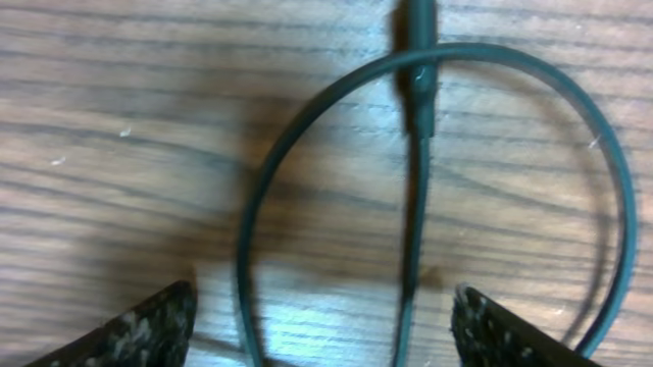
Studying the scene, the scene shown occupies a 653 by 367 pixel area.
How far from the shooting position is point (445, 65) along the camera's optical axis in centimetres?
9.3

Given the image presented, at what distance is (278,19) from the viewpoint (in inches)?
3.44

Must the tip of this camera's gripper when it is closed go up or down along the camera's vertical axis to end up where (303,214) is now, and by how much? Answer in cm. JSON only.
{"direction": "up", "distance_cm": 2.5}

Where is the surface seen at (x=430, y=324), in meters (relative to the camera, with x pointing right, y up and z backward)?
(0.033, -0.046, -0.107)

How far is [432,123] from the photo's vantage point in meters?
0.092

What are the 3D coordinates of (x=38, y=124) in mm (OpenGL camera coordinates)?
(-76, 16, -86)

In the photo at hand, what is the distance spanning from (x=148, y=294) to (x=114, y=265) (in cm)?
1.3

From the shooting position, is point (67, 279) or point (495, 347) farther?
point (67, 279)

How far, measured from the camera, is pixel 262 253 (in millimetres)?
98

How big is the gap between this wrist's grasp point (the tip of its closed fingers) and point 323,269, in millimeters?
10

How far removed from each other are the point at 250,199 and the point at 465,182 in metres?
0.064

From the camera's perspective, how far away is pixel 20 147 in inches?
3.42

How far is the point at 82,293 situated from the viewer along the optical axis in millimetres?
95

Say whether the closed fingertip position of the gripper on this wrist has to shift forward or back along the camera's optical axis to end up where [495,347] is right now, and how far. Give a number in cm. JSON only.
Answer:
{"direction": "back", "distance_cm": 2.2}

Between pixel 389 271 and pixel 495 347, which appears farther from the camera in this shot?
pixel 389 271

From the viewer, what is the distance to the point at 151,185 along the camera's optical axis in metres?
0.092

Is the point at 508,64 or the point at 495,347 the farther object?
the point at 508,64

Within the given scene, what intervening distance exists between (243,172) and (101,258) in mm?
48

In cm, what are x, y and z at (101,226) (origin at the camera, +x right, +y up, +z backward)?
(-6.4, -1.2, -9.2)

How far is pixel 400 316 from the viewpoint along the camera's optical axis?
0.106m

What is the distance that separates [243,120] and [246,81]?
1.1 cm

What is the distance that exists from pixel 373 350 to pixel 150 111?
0.322 feet

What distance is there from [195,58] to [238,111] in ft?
0.057

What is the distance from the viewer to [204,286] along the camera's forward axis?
0.098m

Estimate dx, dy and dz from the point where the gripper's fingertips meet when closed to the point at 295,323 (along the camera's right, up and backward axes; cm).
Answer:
(-0.9, -1.0, -0.8)
